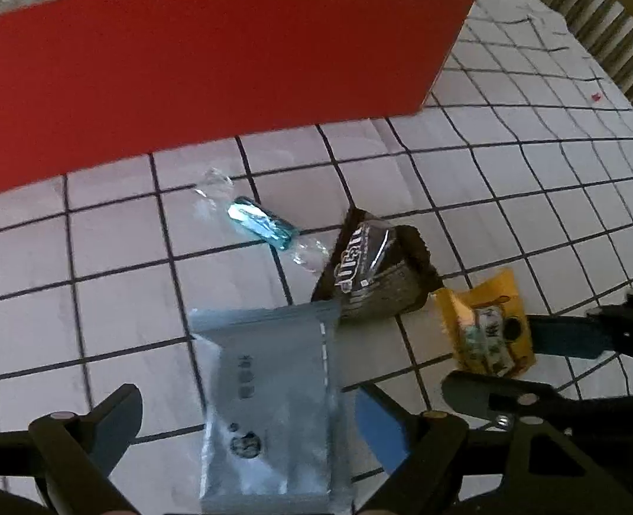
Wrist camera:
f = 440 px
sensor-to-grey-blue packet at (271, 399) distance	0.15 m.
camera depth of the teal wrapped candy at (260, 225)	0.20 m.
lens-to-spot at pixel (31, 60) distance	0.13 m.
the yellow packet at (487, 333) camera depth	0.18 m.
the spot at pixel (188, 174) range from camera	0.22 m.
